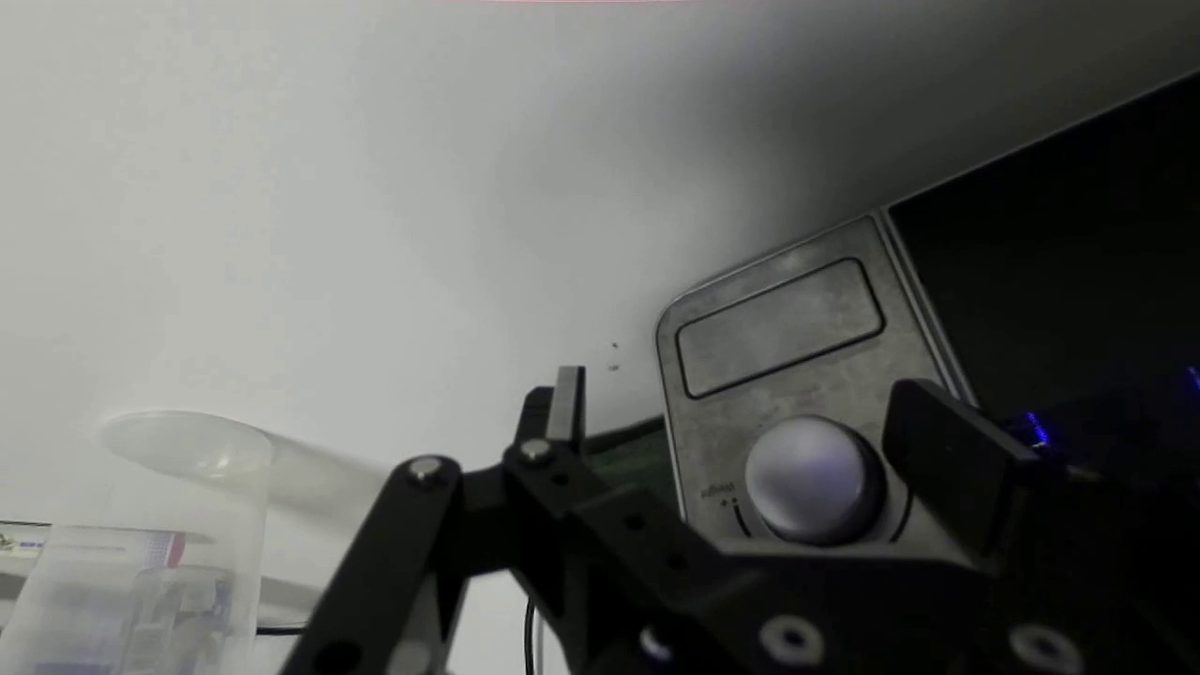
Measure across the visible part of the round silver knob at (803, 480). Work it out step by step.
Physical size ≈ 3.3 cm
Opposite edges: (745, 480), (884, 480)
Apparent size = 884 - 745 = 139 px
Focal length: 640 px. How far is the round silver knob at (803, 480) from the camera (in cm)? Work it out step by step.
Distance = focal length × physical size / apparent size = 640 × 3.3 / 139 = 15.2 cm
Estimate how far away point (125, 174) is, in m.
0.172
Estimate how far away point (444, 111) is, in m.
0.164
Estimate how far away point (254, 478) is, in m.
0.319
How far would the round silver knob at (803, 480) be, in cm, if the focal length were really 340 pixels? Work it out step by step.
Distance = focal length × physical size / apparent size = 340 × 3.3 / 139 = 8.1 cm
